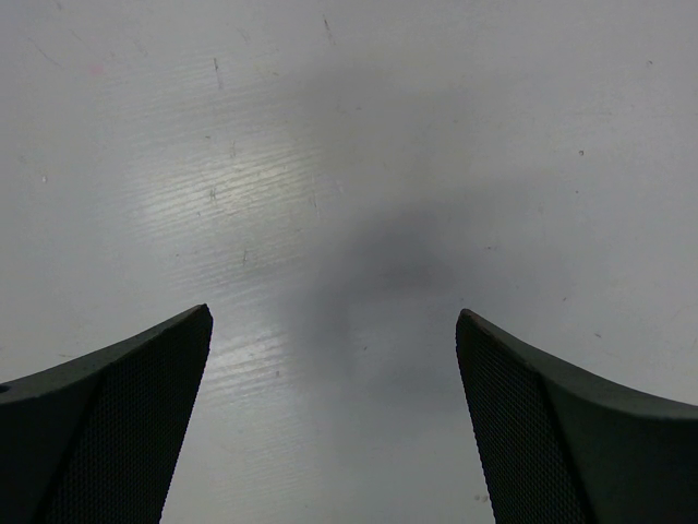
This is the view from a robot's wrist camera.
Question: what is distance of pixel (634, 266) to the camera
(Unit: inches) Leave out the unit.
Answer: 10

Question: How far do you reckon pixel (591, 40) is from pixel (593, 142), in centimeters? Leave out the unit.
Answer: 6

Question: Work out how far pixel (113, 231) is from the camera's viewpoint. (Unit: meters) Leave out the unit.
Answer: 0.24

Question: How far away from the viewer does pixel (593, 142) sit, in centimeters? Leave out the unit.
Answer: 25

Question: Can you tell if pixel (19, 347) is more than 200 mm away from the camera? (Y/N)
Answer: Y

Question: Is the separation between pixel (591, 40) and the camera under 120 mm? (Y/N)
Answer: N

